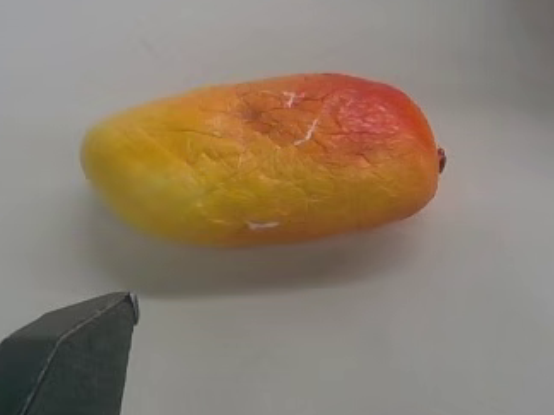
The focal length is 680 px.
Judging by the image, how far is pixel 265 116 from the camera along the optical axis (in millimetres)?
184

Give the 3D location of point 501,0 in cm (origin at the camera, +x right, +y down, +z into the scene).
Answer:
(9.0, -8.2, 27.3)

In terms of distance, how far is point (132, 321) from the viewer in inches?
3.96

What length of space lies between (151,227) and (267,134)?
0.04 metres

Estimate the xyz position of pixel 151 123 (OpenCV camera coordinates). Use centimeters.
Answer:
(-3.4, -2.2, 18.5)

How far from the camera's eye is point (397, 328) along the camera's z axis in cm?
18.6

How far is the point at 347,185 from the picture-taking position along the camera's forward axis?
0.582 feet

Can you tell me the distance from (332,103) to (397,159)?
2.4 cm

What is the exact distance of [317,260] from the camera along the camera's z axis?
201 mm

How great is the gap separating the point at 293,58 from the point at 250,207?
10.1 cm

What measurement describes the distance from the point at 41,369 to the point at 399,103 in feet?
0.47

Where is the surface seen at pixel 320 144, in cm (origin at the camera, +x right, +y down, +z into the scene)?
(1.2, -1.6, 17.9)

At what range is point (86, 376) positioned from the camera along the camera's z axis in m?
0.08

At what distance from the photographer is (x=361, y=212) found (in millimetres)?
181

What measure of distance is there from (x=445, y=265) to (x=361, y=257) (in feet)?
0.08

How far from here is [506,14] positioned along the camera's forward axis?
268mm

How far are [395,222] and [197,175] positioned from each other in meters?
0.06

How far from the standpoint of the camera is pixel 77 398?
74 millimetres
